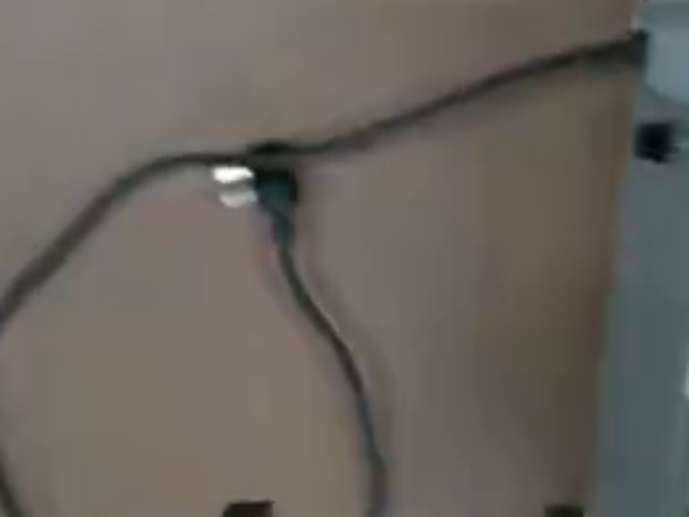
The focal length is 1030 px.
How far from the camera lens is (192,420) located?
574 mm

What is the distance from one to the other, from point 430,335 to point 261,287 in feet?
0.307

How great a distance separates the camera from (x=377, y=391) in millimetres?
564

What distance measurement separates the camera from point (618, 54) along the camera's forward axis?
20.01 inches

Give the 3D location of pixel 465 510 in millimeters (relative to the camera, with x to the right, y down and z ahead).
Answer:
(69, 141, 580)

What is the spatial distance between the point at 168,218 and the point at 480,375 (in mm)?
185

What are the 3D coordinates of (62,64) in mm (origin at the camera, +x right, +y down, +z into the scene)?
(-139, -97, 529)

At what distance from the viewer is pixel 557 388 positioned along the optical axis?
1.828 ft

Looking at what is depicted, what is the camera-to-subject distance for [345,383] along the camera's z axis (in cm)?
56.3

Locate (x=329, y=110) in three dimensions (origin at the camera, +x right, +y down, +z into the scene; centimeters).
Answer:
(-0.6, -7.6, 52.6)

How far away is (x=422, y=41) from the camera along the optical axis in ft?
1.689

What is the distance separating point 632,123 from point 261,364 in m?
0.234

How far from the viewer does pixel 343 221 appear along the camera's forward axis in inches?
21.32

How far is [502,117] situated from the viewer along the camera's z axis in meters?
0.523

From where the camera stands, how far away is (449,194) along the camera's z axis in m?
0.536

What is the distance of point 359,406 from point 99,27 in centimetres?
23.8

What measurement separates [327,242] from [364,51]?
0.101 m

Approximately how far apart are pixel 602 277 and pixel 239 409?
0.684 ft
